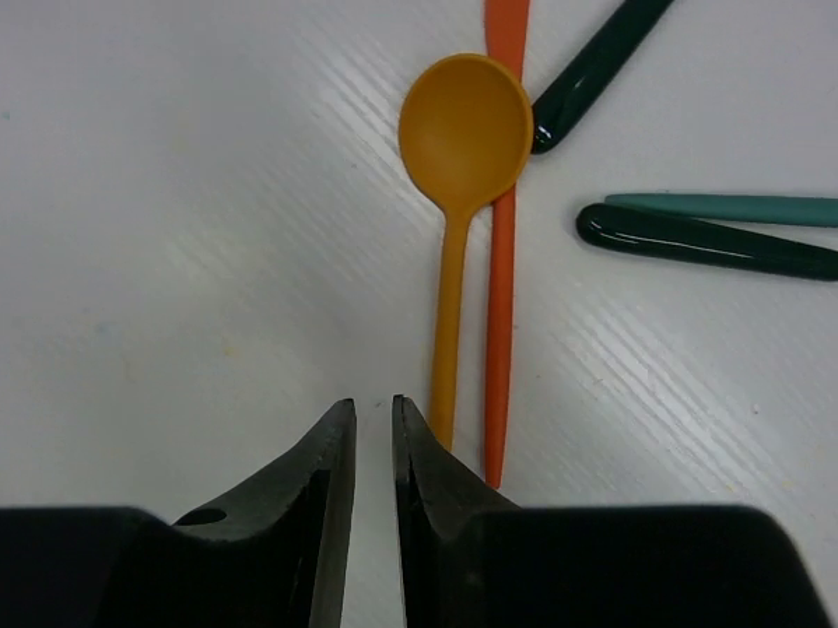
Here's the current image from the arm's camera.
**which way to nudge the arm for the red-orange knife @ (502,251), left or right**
right

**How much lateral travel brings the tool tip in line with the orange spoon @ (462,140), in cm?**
right by 2.7 cm

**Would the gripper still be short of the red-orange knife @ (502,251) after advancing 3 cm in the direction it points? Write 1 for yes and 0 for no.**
1

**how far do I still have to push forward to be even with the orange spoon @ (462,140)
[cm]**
7.6 cm

